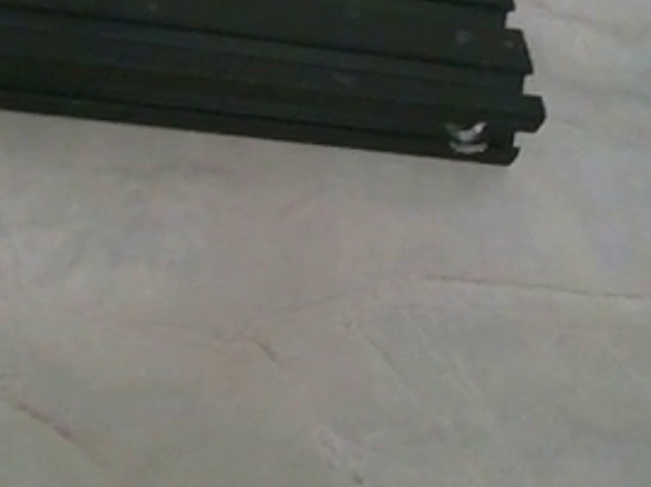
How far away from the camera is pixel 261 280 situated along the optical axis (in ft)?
0.62

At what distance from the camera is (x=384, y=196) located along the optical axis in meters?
0.21

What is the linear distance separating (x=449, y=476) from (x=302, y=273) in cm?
4.7

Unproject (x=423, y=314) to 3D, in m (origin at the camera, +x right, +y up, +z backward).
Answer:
(0.019, -0.014, -0.197)

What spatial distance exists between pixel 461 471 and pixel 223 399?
4.6cm

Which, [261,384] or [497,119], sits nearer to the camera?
[261,384]

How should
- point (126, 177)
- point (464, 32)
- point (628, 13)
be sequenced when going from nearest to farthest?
point (126, 177), point (464, 32), point (628, 13)

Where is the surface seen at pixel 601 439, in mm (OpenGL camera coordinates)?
(53, -38, -195)

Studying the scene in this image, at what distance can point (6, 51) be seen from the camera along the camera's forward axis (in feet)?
0.59

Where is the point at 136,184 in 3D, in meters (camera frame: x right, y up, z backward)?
(-0.039, 0.012, -0.192)

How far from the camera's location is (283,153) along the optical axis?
208 millimetres

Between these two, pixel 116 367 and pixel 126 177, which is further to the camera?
pixel 126 177

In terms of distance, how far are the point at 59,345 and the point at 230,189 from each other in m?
0.05

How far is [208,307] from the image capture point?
183 mm

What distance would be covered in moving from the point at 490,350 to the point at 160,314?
67 millimetres

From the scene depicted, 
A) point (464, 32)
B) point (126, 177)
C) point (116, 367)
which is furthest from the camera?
point (464, 32)

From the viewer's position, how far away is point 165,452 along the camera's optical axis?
0.17 meters

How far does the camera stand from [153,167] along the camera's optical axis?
195 mm

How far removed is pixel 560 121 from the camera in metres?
0.24

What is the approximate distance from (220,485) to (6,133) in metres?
0.08

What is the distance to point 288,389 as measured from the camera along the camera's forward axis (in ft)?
0.59

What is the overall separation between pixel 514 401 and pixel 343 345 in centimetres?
3.5
